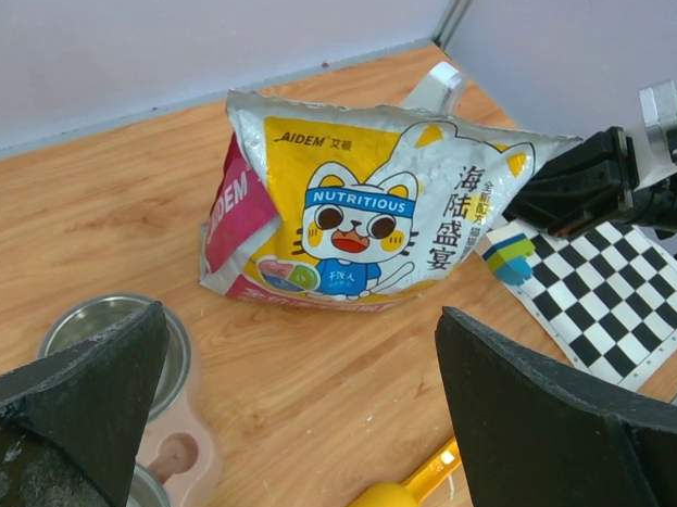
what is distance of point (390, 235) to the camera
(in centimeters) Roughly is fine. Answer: I'd estimate 43 centimeters.
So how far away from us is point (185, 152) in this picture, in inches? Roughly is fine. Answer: Its depth is about 25 inches.
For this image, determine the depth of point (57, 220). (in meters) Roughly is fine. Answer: It's 0.52 meters away.
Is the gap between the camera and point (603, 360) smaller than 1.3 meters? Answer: yes
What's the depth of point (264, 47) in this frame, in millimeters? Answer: I'd estimate 719 millimeters.
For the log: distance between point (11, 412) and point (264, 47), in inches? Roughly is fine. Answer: The distance is about 29 inches.
